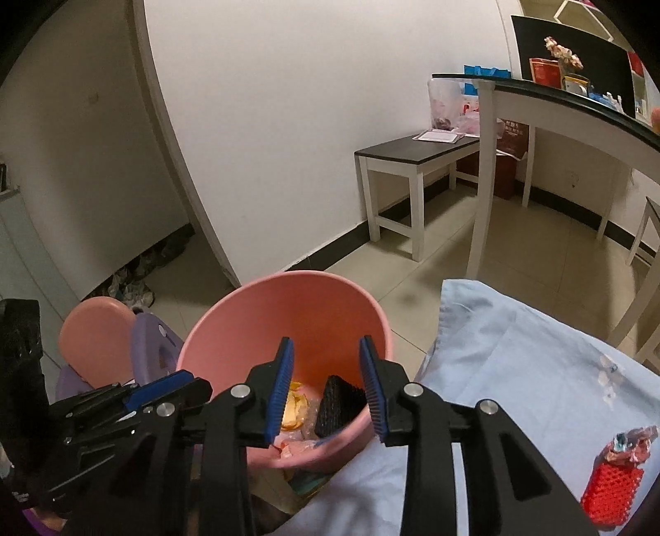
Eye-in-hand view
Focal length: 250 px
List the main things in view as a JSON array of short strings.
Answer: ["black gripper with blue fingertips", "pink bin", "pale blue cloth", "red object with a shiny wrapper top", "tall table with white legs", "small bench with a dark top", "shoes", "flowers", "white wall", "tiled floor"]
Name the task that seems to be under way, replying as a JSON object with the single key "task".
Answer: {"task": "picking up items and putting them in a bin"}
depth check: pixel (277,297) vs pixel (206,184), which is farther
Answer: pixel (206,184)
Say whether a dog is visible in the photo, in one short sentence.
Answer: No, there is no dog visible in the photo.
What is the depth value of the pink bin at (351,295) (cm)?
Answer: 27 centimeters
